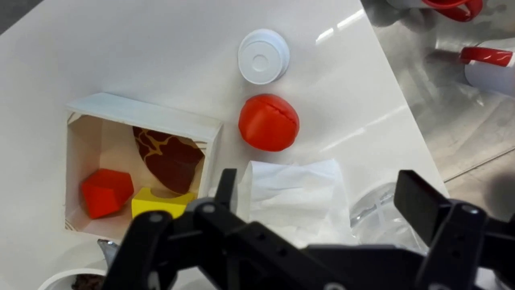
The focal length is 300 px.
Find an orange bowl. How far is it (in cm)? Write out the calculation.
Pixel: (269, 122)
Opposite edges: (239, 115), (298, 130)
Span in the image = √((298 - 239)² + (130 - 115)²) = 61 px
True span ≈ 5.7 cm
Depth = focal length × true span / span in the image = 300 × 5.7 / 61 = 28.0 cm
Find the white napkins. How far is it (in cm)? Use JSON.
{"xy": [297, 197], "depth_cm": 27.9}
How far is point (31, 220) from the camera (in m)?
0.367
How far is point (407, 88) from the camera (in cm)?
47.3
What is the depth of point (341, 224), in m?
0.344
